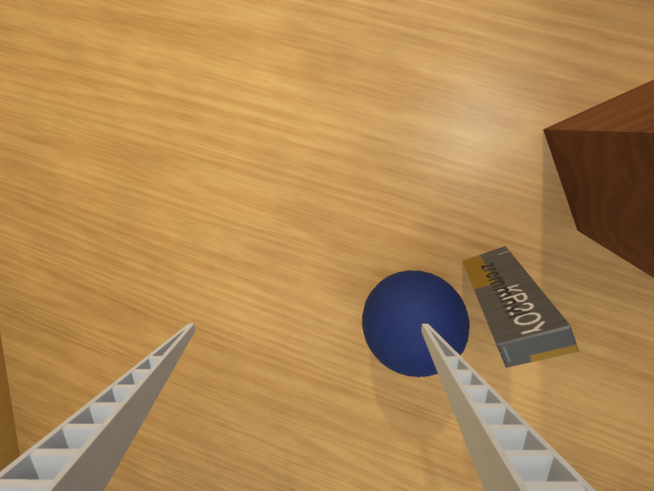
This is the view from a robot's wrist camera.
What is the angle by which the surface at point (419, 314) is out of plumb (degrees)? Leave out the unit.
52
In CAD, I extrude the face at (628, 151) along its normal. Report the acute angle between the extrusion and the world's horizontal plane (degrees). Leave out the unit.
0
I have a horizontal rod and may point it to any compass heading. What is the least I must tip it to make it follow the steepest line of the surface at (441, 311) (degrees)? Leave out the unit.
51
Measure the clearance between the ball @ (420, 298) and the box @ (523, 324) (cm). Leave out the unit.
0.8
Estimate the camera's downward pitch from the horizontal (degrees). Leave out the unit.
67
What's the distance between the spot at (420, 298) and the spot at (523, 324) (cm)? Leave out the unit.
5.5
